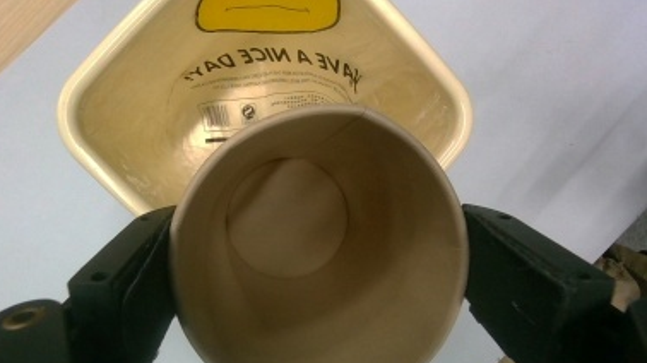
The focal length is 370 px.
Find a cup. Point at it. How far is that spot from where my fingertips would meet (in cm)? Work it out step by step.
Where the fingertips would meet: at (315, 228), depth ~ 11.4 cm
Cup: at (319, 255), depth ~ 15.6 cm
Forward = object depth - fingertip depth = 15.6 - 11.4 = 4.2 cm
Right of the fingertips ~ 0.5 cm
Down from the fingertips ~ 1.4 cm
Distance = sqrt(forward**2 + right**2 + down**2) = sqrt(4.2**2 + 0.5**2 + 1.4**2) = 4.5 cm
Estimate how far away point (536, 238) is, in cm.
7.6
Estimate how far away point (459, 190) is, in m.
0.345
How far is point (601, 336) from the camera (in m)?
0.062
